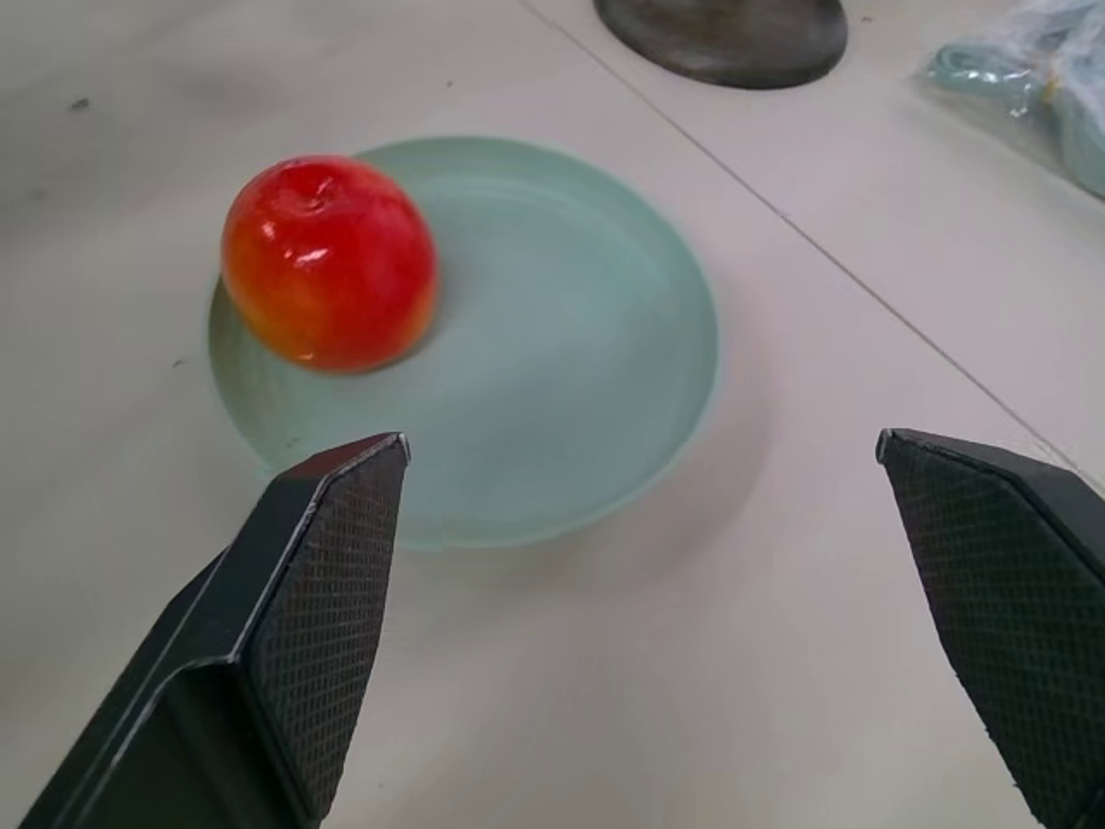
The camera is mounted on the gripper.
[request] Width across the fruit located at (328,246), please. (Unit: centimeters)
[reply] The fruit located at (328,246): about 6.9 centimeters.
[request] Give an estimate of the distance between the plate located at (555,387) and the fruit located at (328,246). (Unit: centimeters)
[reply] It comes to 10.1 centimeters.
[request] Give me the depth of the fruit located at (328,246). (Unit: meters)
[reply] About 0.213 meters from the camera.
